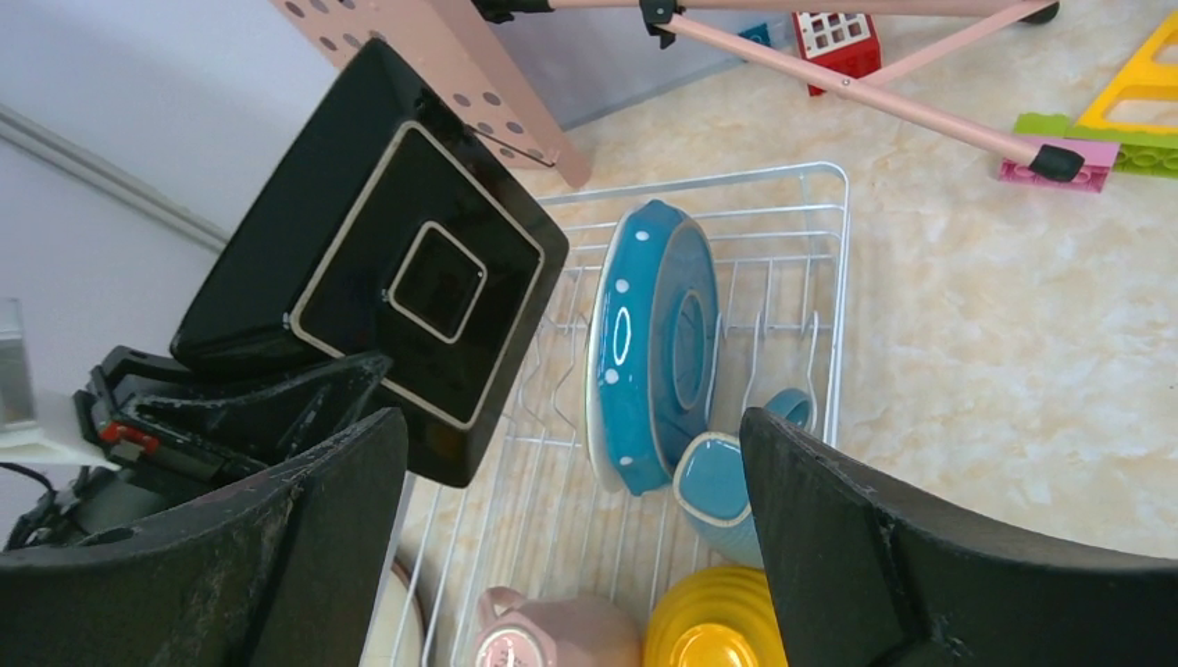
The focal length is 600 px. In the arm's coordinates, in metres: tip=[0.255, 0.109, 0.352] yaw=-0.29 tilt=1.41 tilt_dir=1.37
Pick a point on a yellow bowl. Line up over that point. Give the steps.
Yellow bowl: pixel (713, 621)
Where the gripper would land: (804, 584)
Offset right in the image: about -0.046 m
Offset up in the image: about -0.026 m
Image right, in the arm's axes = (cos(yaw), sin(yaw)) = (cos(-0.29), sin(-0.29)) = (0.958, -0.286)
Image up, in the arm's axes = (-sin(yaw), cos(yaw)) = (0.286, 0.958)
Move = offset right * image right + offset up * image up = -0.046 * (0.958, -0.286) + (-0.026) * (0.286, 0.958) = (-0.052, -0.012) m
Goal = tip + move = (0.255, 0.109) + (-0.052, -0.012) = (0.203, 0.097) m
Distance to move = sqrt((-0.052)^2 + (-0.012)^2) = 0.053 m
Lined up before the move (within 0.02 m)? 0.053 >= 0.02, so no
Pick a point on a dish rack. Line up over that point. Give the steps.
Dish rack: pixel (529, 531)
Where the gripper would land: (804, 584)
Offset right in the image: about -0.221 m
Offset up in the image: about 0.056 m
Image right, in the arm's axes = (cos(yaw), sin(yaw)) = (cos(-0.29), sin(-0.29)) = (0.958, -0.286)
Image up, in the arm's axes = (-sin(yaw), cos(yaw)) = (0.286, 0.958)
Move = offset right * image right + offset up * image up = -0.221 * (0.958, -0.286) + 0.056 * (0.286, 0.958) = (-0.196, 0.117) m
Goal = tip + move = (0.255, 0.109) + (-0.196, 0.117) = (0.059, 0.226) m
Distance to move = sqrt((-0.196)^2 + 0.117^2) = 0.228 m
Lined up before the move (within 0.02 m)? 0.228 >= 0.02, so no
